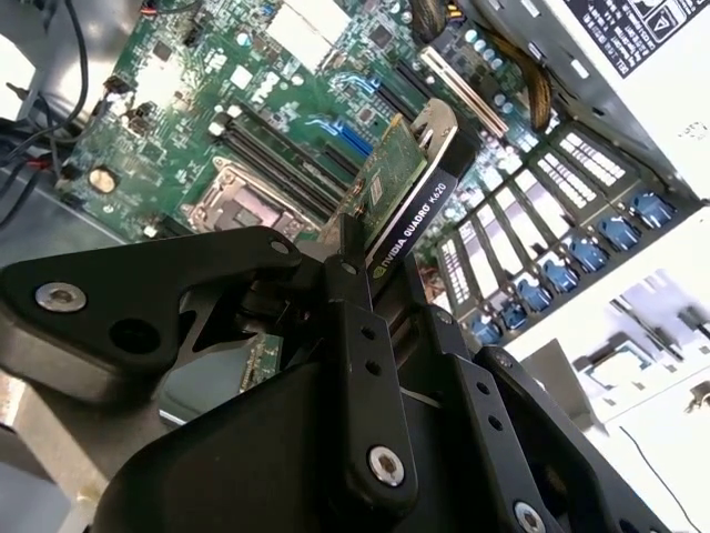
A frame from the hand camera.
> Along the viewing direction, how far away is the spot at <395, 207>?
Estimated at 12.6 centimetres.
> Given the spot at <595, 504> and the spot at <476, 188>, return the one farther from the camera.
Farther: the spot at <476, 188>
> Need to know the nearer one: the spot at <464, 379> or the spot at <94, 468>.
Closer: the spot at <94, 468>
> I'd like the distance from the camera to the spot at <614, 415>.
54.9 centimetres.
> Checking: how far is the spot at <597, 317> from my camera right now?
Around 45.5 centimetres.
